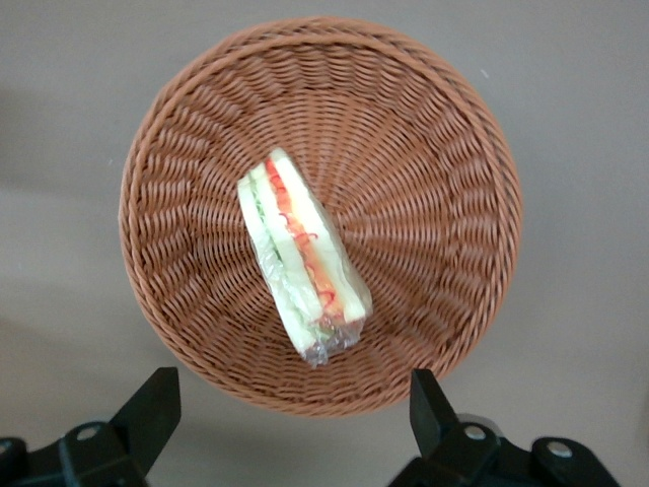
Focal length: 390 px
Operator: Is the round wicker basket seen at <435, 153> closer to the image's left edge than to its right edge?
Robot: no
Operator: In a left-to-right scan of the image, is the round wicker basket seen at <435, 153> met after or before the midpoint?
Robot: after
